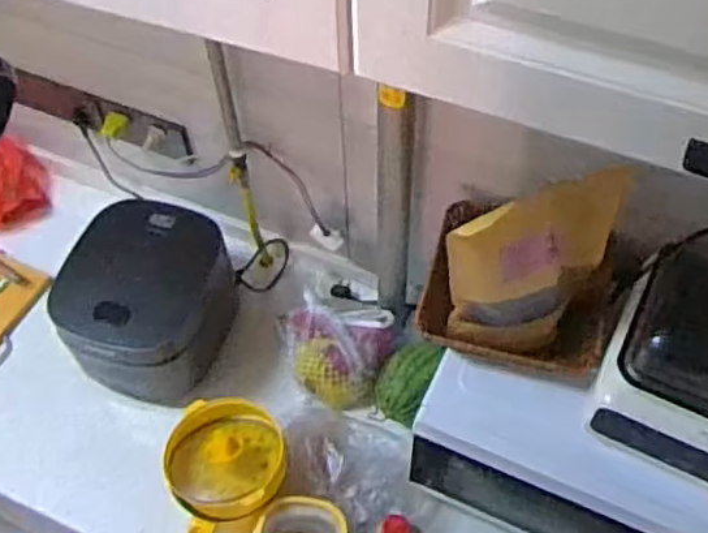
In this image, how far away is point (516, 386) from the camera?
40.84 inches

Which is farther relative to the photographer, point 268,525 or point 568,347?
point 268,525

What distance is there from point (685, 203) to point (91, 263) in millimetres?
913

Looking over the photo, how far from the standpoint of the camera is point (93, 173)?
1703mm

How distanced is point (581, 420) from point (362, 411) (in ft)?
1.383

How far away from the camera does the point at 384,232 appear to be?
121.9 centimetres

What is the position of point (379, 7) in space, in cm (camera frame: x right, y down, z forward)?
(1.8, -18.1, 56.2)

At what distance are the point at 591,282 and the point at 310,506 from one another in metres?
0.519

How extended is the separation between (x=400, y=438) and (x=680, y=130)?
0.790 meters

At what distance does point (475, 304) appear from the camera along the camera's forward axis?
3.223 ft

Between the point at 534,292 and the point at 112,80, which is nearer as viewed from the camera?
the point at 534,292

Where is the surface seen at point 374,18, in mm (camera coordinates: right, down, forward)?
(14, -177, 573)

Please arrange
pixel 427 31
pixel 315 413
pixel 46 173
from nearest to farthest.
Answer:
1. pixel 427 31
2. pixel 315 413
3. pixel 46 173

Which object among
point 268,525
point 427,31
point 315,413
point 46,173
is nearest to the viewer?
point 427,31

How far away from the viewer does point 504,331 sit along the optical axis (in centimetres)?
103.0

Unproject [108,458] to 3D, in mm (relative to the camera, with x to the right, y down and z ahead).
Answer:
(-432, 337, 1408)

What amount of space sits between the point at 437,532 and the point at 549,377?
1.248 ft

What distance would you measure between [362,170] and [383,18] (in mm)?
690

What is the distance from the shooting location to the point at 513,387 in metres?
1.040

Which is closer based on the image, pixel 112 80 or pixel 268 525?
pixel 268 525

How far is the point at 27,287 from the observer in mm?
1532

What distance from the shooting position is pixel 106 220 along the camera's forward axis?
135.0cm

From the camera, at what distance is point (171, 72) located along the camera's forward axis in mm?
1616
